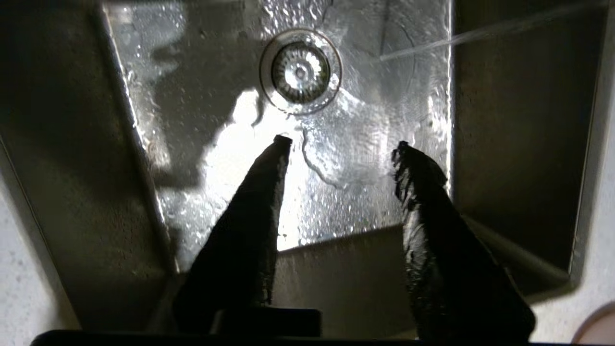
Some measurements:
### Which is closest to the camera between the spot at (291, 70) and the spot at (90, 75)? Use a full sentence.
In the comparison between the spot at (291, 70) and the spot at (90, 75), the closer to the camera is the spot at (90, 75).

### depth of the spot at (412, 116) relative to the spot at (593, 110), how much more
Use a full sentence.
The camera's distance to the spot at (412, 116) is greater than its distance to the spot at (593, 110) by 0.185 m.

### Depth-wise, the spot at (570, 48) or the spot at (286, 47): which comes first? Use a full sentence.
Comparing the spot at (570, 48) and the spot at (286, 47), the smaller distance from the camera belongs to the spot at (570, 48).

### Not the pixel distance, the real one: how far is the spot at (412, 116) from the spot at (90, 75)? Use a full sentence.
From the spot at (412, 116) to the spot at (90, 75) it is 0.440 m.

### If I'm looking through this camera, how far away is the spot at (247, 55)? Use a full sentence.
The camera is separated from the spot at (247, 55) by 0.428 m.

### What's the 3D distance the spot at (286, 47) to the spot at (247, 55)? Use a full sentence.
A straight line from the spot at (286, 47) to the spot at (247, 55) would be 0.056 m long.

